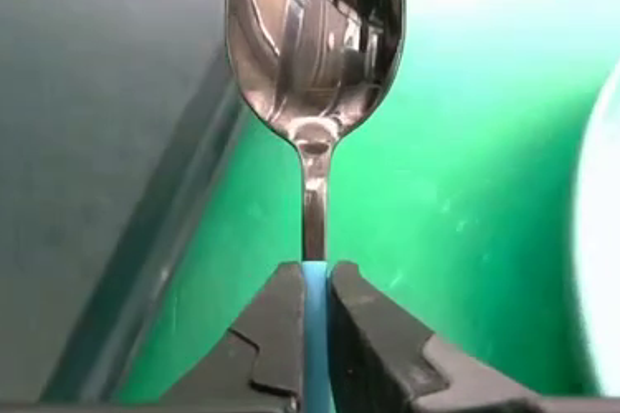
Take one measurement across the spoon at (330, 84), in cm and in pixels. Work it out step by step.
Physical size ≈ 3.3 cm
Edges: (238, 84), (391, 84)
Apparent size = 391 − 238 = 153 px
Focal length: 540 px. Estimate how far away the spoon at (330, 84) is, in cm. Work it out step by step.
Distance = focal length × physical size ÷ apparent size = 540 × 3.3 ÷ 153 = 11.6 cm
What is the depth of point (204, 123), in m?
0.191
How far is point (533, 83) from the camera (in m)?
0.205
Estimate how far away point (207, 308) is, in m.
0.170
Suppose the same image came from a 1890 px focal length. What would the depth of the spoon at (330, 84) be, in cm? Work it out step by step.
Distance = focal length × physical size ÷ apparent size = 1890 × 3.3 ÷ 153 = 40.8 cm
